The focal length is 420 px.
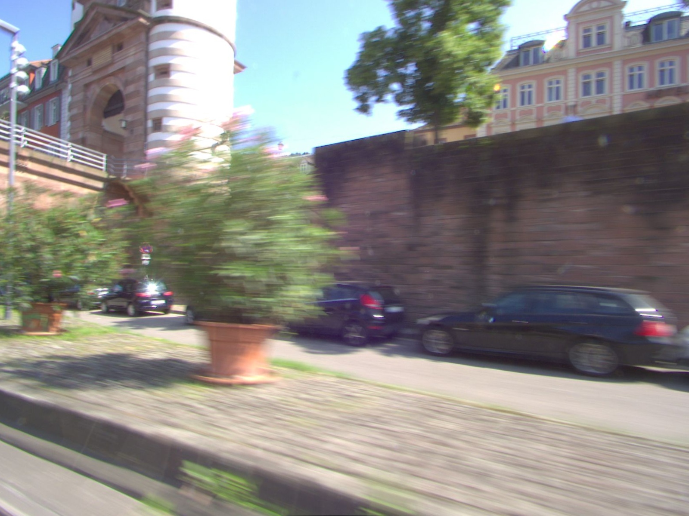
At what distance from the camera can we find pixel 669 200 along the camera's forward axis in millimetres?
9074

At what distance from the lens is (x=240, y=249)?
162 inches

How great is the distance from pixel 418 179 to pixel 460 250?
2337mm

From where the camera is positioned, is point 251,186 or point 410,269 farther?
point 410,269

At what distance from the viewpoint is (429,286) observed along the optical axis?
11.9 meters

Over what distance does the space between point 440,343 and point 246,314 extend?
511cm

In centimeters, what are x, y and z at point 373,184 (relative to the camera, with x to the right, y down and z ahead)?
(87, -218, 1306)

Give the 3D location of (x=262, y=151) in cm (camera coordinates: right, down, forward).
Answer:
(-71, -88, 362)

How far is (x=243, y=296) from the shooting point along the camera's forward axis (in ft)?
14.4

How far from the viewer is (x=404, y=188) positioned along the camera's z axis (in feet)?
40.9

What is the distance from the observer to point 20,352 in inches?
219

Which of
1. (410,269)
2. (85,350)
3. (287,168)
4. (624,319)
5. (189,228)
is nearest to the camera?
(189,228)

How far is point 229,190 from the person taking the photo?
394 cm

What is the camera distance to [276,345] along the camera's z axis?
10181mm

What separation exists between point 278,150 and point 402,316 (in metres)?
7.09

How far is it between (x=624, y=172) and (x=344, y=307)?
22.6 feet

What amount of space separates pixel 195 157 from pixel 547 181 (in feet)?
29.4

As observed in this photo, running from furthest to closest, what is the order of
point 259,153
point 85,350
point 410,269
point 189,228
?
1. point 410,269
2. point 85,350
3. point 189,228
4. point 259,153

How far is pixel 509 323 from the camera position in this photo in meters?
7.71

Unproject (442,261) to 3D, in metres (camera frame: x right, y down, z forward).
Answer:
(2.70, 0.09, 11.70)

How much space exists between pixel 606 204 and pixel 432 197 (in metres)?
4.14

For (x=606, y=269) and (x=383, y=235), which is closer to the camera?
(x=606, y=269)

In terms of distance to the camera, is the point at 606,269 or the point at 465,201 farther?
the point at 465,201
